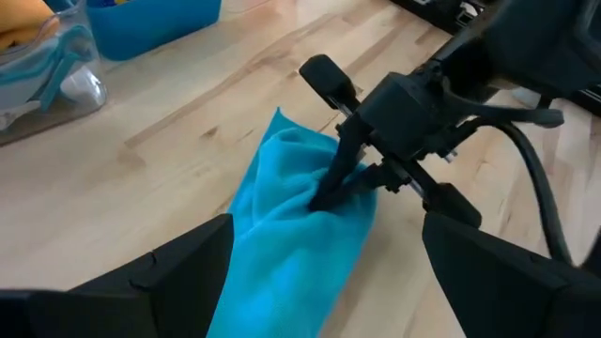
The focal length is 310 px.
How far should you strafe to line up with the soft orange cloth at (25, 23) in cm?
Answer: Approximately 23.2cm left.
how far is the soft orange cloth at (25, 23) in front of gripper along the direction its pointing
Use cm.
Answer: The soft orange cloth at (25, 23): 17.0cm.
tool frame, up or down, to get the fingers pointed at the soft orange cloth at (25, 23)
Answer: It's up.
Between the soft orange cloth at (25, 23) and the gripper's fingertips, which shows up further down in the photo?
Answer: The gripper's fingertips are further down in the photo.
